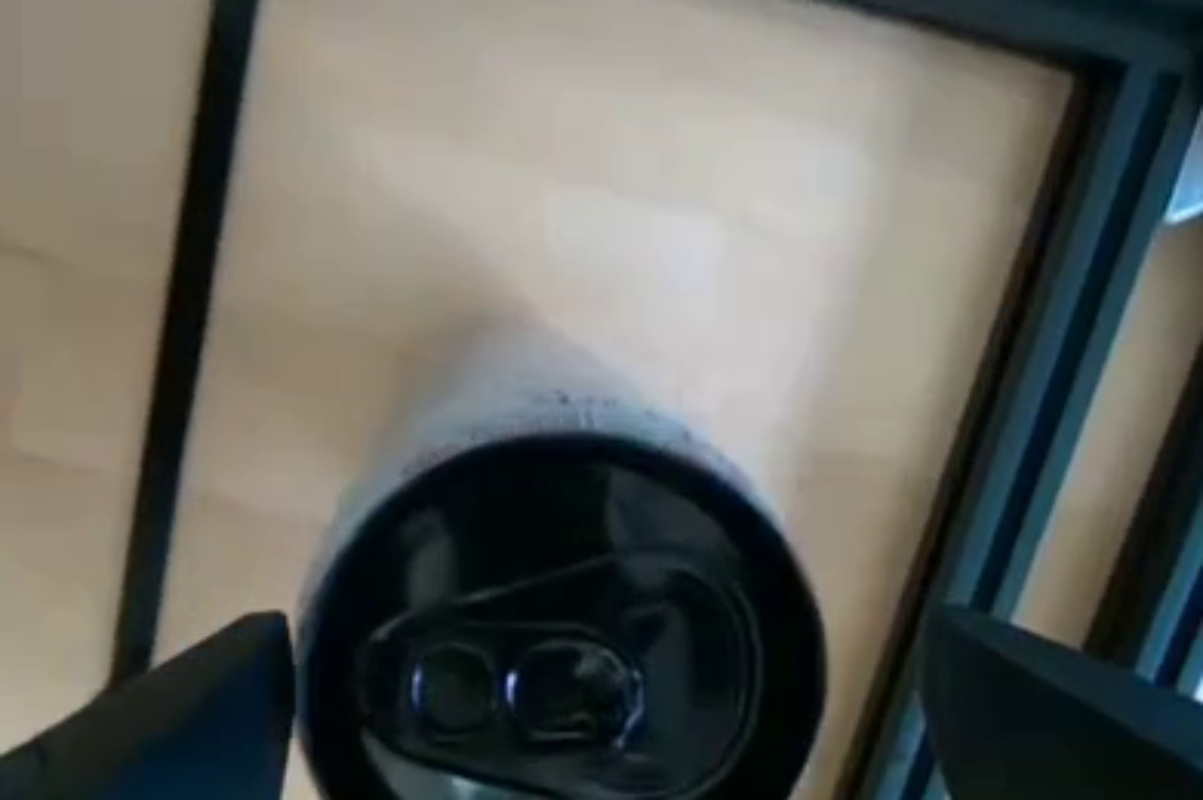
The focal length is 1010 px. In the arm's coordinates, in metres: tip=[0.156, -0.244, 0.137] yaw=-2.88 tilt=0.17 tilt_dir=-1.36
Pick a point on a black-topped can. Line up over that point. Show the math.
Black-topped can: at (564, 626)
Spot straight below the gripper: (607, 674)
Error right in the image: about -0.004 m
Error up in the image: about 0.007 m
Image right, in the arm's axes = (cos(yaw), sin(yaw)) = (cos(-2.88), sin(-2.88)) = (-0.966, -0.259)
Image up, in the arm's axes = (-sin(yaw), cos(yaw)) = (0.259, -0.966)
Move = error right * image right + error up * image up = -0.004 * (-0.966, -0.259) + 0.007 * (0.259, -0.966) = (0.006, -0.006) m
Goal = tip + move = (0.156, -0.244) + (0.006, -0.006) = (0.162, -0.250) m
Length of the move = sqrt(0.006^2 + (-0.006)^2) = 0.008 m
Already lined up (within 0.02 m)? 0.008 < 0.02, so yes
